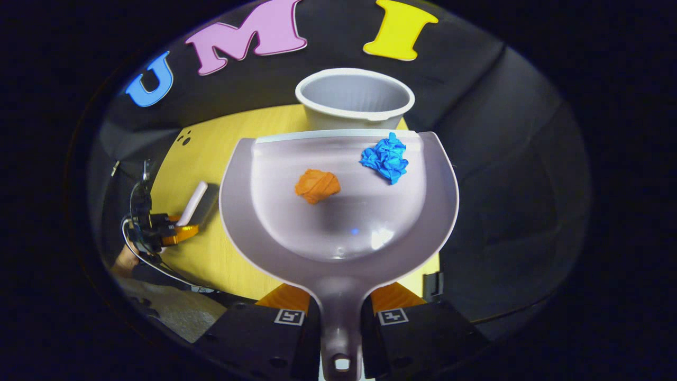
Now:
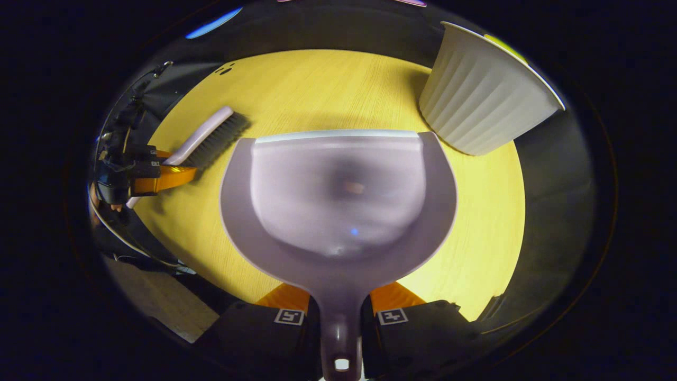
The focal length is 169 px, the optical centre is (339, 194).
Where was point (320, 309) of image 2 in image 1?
on the gripper
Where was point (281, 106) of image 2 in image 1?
hidden
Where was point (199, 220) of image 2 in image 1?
[204, 246]
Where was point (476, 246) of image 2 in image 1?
hidden
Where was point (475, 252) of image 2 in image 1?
hidden
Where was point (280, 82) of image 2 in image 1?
[224, 160]
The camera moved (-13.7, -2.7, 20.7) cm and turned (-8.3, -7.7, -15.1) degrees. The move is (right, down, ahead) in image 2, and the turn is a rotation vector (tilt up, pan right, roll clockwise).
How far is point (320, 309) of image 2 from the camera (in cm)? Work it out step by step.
Same point in image 1: it moves with the camera, so can't triangulate
Depth by eye ≈ 8.3 cm
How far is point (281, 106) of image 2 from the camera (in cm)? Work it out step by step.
Same point in image 1: hidden, so can't triangulate
Depth by eye ≈ 22.3 cm
